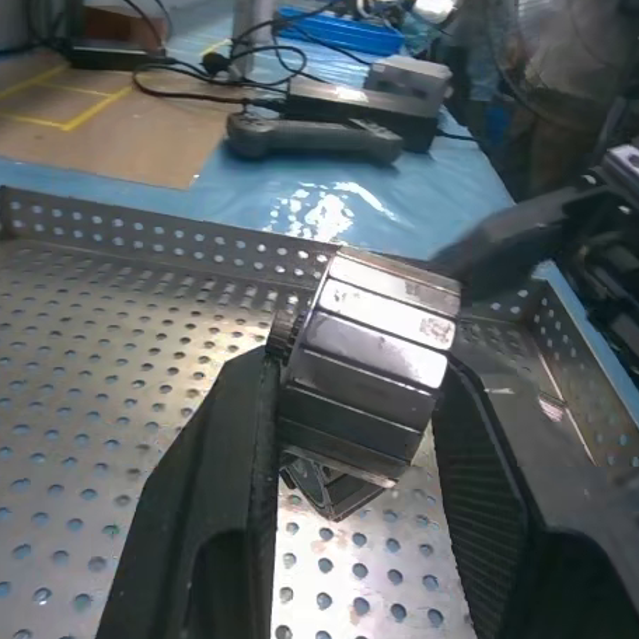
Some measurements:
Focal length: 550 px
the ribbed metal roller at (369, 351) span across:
24 millimetres
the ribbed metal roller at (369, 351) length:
49 millimetres
